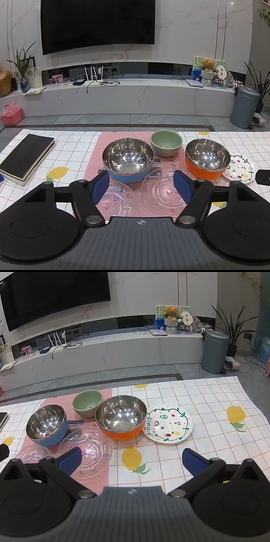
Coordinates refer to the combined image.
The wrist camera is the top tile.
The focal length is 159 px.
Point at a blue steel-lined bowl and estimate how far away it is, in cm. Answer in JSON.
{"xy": [128, 159], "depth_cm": 41.0}
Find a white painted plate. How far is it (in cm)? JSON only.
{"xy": [240, 169], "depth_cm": 41.7}
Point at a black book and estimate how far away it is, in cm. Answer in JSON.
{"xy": [26, 156], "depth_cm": 42.0}
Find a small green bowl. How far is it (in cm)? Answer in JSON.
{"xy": [166, 143], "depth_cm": 50.0}
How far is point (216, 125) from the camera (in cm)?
143.0
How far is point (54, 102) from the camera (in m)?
1.49
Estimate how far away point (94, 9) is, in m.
1.10
